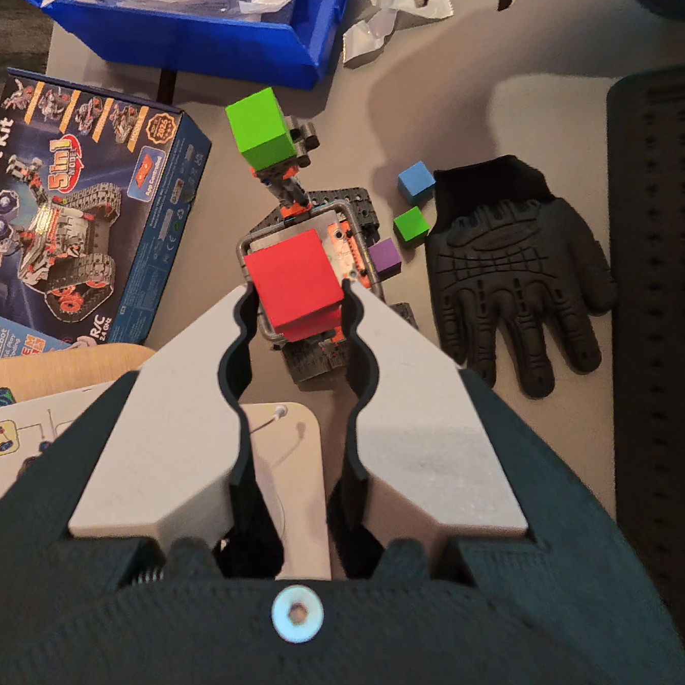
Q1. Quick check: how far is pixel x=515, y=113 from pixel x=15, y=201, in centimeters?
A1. 51.6cm

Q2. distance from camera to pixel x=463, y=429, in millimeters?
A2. 82mm

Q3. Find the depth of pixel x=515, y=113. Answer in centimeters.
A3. 41.0cm

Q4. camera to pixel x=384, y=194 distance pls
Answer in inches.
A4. 16.5in

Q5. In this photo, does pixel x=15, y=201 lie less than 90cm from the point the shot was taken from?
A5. yes

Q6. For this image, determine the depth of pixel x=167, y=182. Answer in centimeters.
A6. 38.9cm

